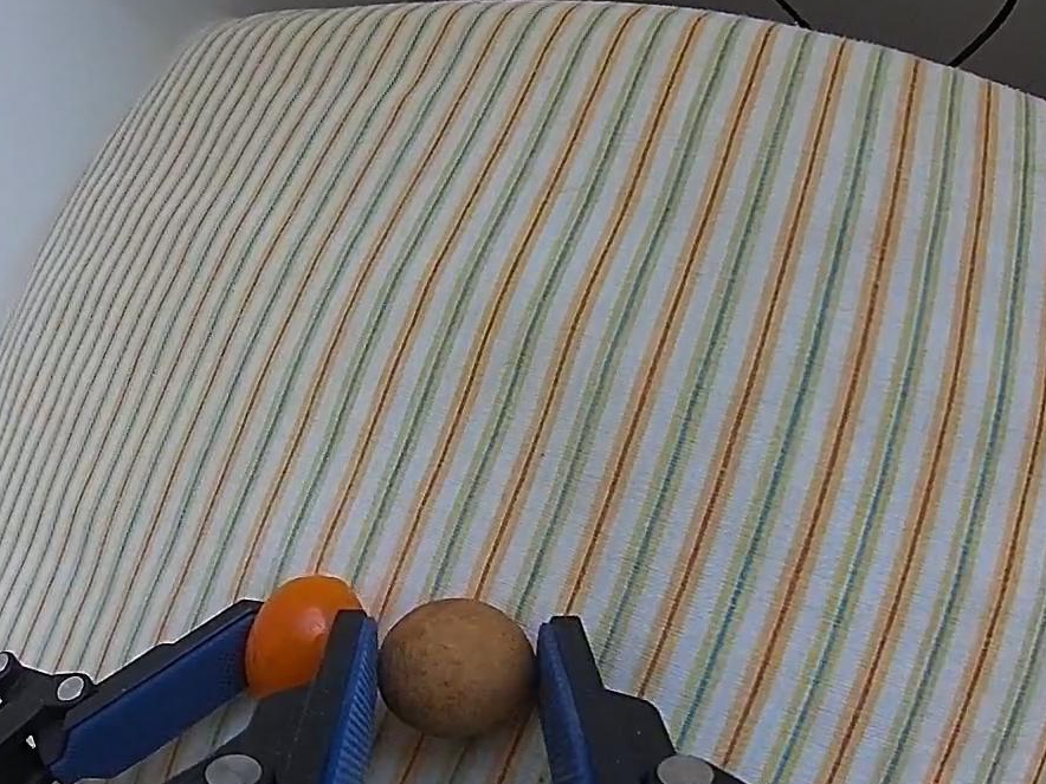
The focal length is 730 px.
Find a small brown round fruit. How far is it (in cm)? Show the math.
Position in the image: (453, 662)
Edge pixels: (456, 598), (456, 737)
Apparent span = 737 − 598 = 139 px
Physical span ≈ 2.2 cm
Depth = focal length × physical span ÷ apparent span = 730 × 2.2 ÷ 139 = 11.6 cm
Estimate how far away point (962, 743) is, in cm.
8.1
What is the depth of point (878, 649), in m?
0.09
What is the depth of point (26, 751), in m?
0.11
